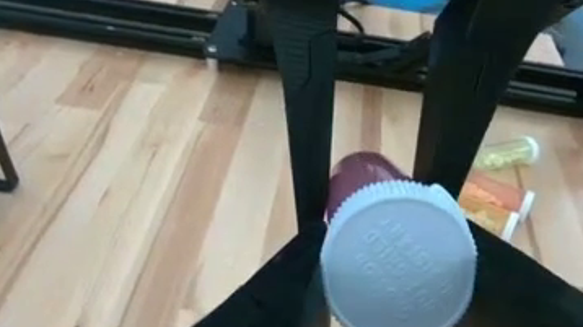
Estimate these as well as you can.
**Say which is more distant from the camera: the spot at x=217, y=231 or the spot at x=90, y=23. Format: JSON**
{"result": "spot at x=90, y=23"}

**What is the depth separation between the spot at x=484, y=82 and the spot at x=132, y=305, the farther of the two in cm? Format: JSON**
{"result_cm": 24.4}

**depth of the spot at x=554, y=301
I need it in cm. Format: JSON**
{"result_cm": 6.7}

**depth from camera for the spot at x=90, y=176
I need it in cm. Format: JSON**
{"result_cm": 44.1}

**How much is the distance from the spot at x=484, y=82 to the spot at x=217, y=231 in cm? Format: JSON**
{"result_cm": 31.8}

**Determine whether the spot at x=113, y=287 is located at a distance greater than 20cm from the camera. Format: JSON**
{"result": true}

